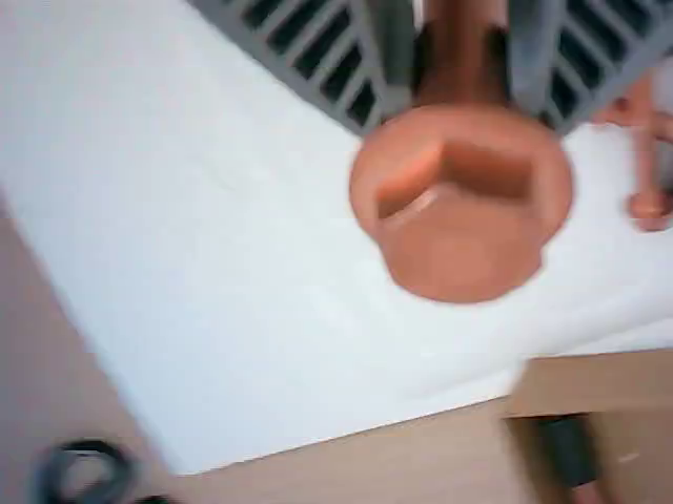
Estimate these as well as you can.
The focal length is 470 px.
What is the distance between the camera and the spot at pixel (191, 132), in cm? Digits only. 34.4
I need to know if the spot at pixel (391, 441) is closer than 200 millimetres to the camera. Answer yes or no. no
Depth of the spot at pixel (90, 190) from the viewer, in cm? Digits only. 37.2
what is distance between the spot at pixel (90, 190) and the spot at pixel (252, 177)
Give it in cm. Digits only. 13.4
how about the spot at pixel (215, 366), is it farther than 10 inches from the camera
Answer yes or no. yes
